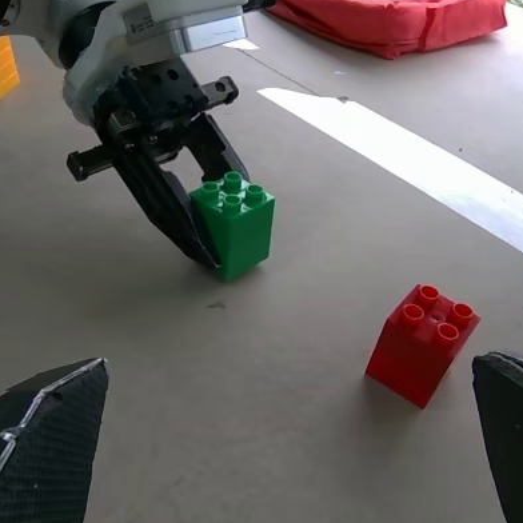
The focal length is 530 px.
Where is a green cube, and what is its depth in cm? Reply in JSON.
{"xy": [235, 207], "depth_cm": 24.4}
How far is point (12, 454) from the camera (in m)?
0.065
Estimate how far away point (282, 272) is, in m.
0.273
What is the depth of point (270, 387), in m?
0.226
